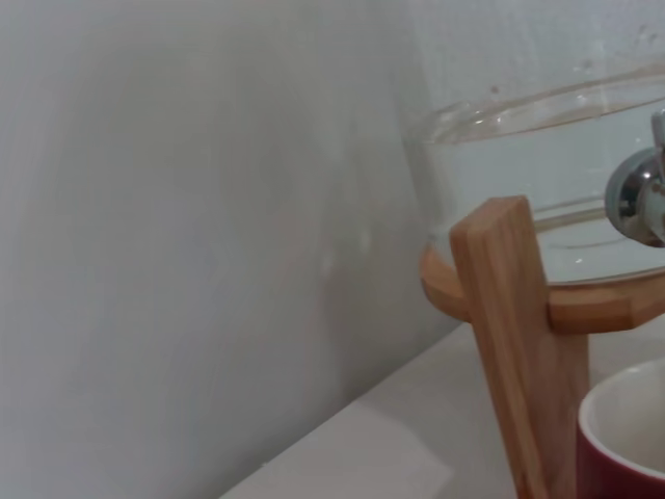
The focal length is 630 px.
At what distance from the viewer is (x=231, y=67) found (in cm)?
34.4

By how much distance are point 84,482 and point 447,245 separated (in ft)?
0.69

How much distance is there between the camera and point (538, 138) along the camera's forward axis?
0.23 metres

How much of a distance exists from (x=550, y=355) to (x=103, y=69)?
0.764 ft

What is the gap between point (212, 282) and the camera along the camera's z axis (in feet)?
1.15

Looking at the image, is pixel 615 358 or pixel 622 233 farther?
pixel 615 358

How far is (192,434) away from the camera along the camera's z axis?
0.35 metres

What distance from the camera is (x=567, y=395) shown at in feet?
0.80

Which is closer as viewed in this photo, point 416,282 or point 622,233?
point 622,233

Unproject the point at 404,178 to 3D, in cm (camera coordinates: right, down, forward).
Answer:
(5.5, -5.2, 44.1)

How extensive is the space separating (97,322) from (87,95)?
10.8cm

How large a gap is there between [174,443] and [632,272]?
9.62 inches

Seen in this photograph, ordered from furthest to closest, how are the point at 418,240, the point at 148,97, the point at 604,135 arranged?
1. the point at 418,240
2. the point at 148,97
3. the point at 604,135

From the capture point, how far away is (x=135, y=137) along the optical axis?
0.31 metres

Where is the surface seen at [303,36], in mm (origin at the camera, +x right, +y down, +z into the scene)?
(-13, -126, 372)

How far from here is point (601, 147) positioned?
221 millimetres

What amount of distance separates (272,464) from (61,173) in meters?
0.20

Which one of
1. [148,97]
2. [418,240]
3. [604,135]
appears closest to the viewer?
[604,135]

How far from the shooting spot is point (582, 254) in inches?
9.45

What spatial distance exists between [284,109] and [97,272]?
0.14 m

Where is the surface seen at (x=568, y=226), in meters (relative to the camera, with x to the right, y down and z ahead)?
(0.091, -0.010, 0.239)

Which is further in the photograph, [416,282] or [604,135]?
[416,282]

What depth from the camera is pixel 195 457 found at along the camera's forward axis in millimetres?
355
